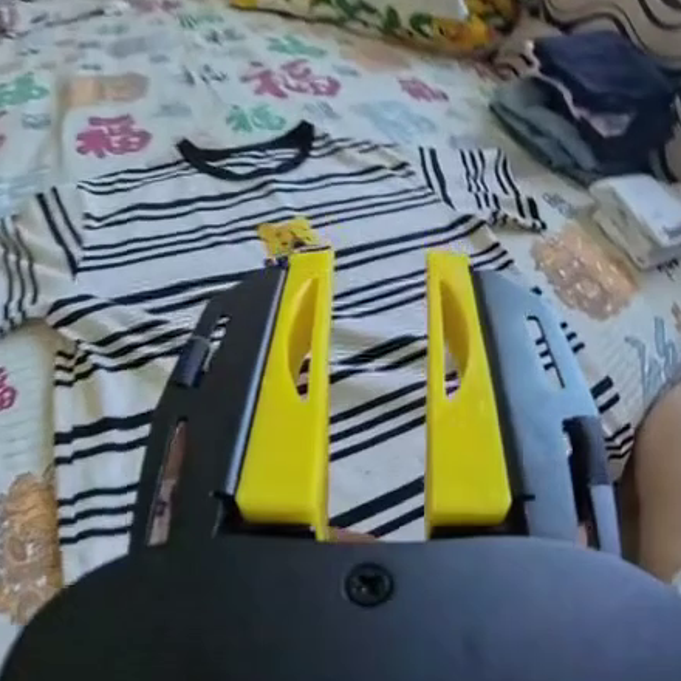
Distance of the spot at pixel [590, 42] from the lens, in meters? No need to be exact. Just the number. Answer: 0.89
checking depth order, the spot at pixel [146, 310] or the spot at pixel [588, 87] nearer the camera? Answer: spot at pixel [146, 310]
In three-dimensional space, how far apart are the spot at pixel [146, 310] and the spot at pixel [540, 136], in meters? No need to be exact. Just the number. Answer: 1.07
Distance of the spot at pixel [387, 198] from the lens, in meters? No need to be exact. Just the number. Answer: 0.81
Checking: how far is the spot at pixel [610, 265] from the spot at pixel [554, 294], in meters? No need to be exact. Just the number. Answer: 0.22
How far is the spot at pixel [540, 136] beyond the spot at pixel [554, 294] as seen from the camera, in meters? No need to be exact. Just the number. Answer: 0.29
